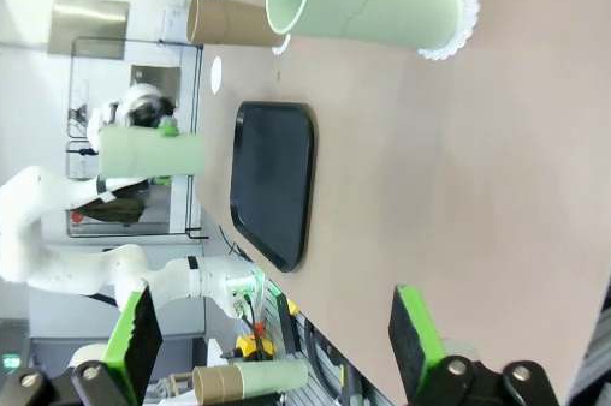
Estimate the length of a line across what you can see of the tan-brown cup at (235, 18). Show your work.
Real size ≈ 7.4 cm
Edges: (234, 45), (236, 0)
Size in pixels = sqrt((236 - 234)^2 + (45 - 0)^2) = 45 px
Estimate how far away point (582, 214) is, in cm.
24.5
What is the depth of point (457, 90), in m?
0.360
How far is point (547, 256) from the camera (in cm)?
27.2
